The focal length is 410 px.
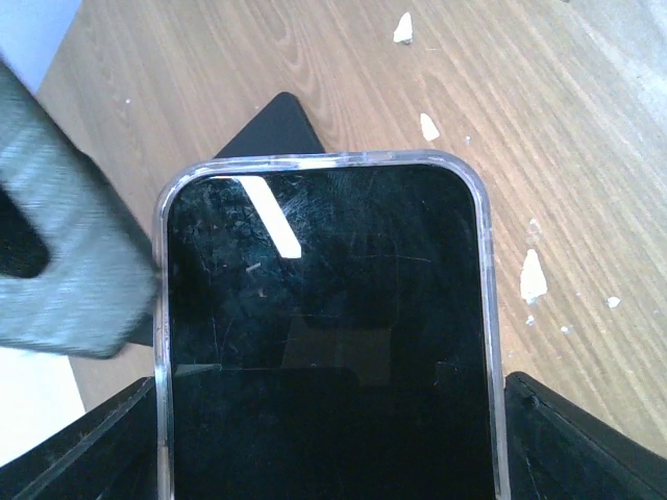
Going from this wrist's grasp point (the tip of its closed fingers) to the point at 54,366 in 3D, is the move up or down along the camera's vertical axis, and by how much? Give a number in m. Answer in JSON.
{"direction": "down", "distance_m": 0.123}

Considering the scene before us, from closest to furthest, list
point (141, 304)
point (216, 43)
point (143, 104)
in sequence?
1. point (141, 304)
2. point (216, 43)
3. point (143, 104)

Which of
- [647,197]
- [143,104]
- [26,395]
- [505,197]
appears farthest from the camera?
[26,395]

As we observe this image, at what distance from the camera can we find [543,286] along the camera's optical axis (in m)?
0.227

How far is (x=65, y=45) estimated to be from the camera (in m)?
0.507

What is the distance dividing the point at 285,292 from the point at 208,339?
1.8cm

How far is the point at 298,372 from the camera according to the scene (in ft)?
0.265

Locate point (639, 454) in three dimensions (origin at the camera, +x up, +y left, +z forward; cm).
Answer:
(-2.7, -4.1, 5.4)

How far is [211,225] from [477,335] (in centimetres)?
5.9

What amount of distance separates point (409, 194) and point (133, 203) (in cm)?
42.7

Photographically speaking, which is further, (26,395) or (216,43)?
(26,395)

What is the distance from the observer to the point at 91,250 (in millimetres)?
63

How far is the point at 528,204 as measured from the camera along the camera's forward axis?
0.750ft

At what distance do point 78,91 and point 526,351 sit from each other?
0.557 metres

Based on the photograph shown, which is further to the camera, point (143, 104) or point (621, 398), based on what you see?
point (143, 104)

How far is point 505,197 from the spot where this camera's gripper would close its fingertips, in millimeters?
184

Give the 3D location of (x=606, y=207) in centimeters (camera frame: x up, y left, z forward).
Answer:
(2.4, -14.1, 20.9)

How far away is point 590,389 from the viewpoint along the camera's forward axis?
21.7cm

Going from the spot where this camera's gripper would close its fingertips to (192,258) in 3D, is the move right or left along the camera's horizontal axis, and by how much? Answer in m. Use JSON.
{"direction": "left", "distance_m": 0.030}

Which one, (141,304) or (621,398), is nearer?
(141,304)

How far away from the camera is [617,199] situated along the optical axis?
0.675 feet

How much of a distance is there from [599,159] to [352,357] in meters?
0.198

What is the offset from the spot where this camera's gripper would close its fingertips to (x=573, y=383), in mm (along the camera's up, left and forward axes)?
(-37, -131, 126)

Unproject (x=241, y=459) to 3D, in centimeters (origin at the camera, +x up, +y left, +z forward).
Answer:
(-4.2, 1.8, 8.3)

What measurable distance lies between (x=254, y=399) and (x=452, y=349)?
1.58 inches

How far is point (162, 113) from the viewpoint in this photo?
15.99 inches

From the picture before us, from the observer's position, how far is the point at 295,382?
0.265 ft
